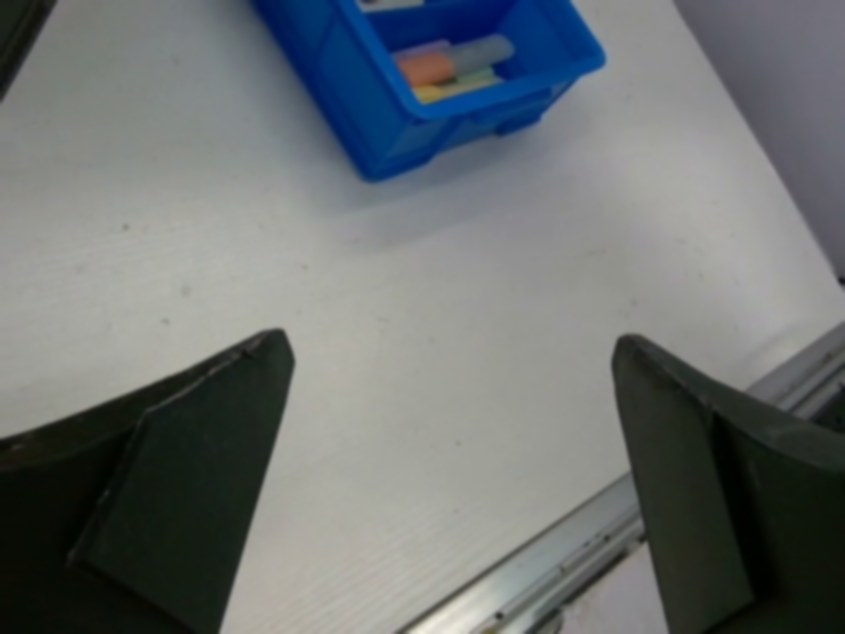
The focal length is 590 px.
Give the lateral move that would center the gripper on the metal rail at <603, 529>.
Right by 4 inches
